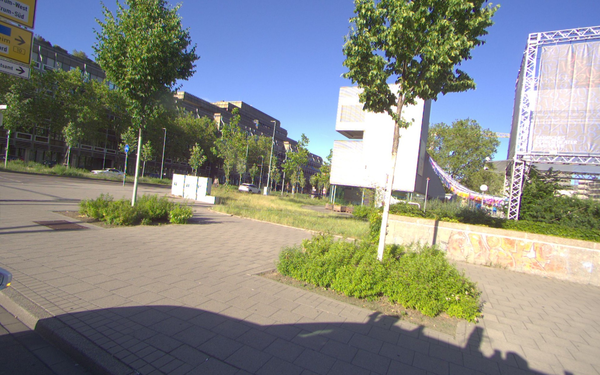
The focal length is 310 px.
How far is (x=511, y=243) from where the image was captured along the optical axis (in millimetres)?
7492

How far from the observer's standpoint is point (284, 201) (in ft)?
103

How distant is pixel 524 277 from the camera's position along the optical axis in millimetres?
6898

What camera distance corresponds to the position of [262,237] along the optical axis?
8059 mm

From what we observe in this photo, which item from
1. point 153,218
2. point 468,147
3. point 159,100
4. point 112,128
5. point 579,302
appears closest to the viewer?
point 579,302

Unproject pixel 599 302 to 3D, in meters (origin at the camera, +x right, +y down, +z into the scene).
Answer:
(5.31, 1.82, 5.50)

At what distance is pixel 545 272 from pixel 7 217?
41.2ft

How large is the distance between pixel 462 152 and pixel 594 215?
2295 inches

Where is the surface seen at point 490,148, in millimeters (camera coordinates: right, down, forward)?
(41517, -9898, 67654)

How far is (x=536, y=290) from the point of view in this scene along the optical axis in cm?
588

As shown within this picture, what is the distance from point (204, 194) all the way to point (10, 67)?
10.7 meters

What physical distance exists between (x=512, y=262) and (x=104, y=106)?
70.3 meters

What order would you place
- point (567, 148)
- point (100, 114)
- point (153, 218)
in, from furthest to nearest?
point (100, 114) → point (567, 148) → point (153, 218)

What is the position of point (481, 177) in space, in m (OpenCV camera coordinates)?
(37.30, -3.57, 63.74)

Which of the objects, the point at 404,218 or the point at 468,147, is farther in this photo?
the point at 468,147

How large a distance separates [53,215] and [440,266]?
29.6 ft

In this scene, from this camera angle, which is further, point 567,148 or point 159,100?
point 567,148

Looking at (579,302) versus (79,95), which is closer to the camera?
(579,302)

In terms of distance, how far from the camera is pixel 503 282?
616 cm

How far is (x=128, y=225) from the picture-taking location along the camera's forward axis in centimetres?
759

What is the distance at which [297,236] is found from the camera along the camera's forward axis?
8.89 metres

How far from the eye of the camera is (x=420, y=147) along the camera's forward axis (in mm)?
31860

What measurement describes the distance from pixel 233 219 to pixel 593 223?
1371 centimetres
